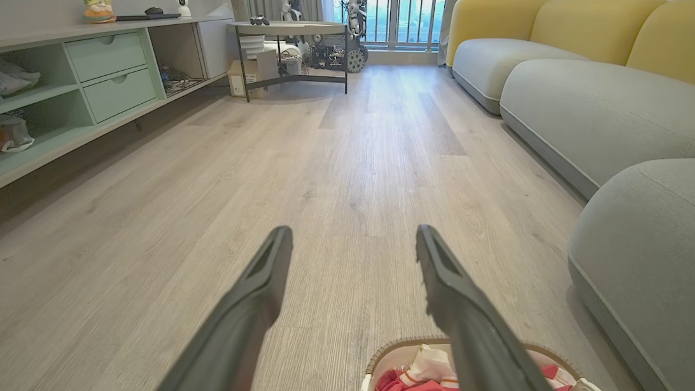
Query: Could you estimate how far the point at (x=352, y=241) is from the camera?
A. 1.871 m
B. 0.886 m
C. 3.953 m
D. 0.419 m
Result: B. 0.886 m
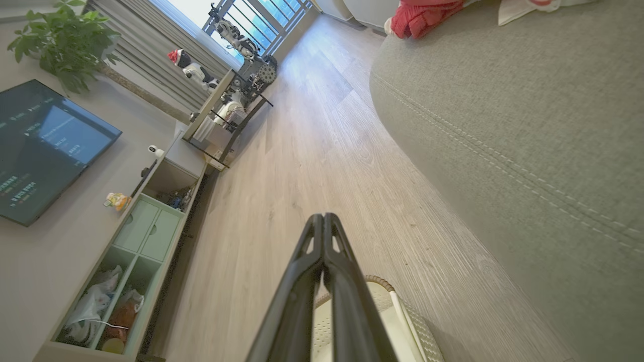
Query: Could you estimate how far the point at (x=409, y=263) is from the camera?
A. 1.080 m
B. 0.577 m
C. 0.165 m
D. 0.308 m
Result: B. 0.577 m
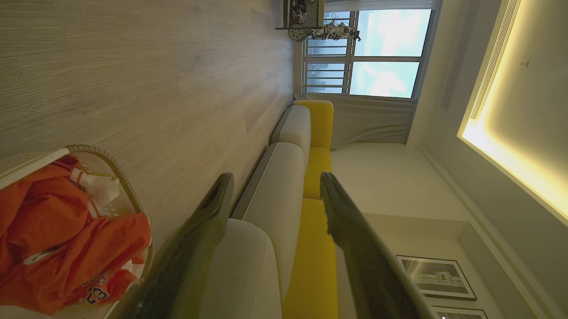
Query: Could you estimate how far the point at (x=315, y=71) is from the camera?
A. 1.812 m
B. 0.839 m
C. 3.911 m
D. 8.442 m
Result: C. 3.911 m
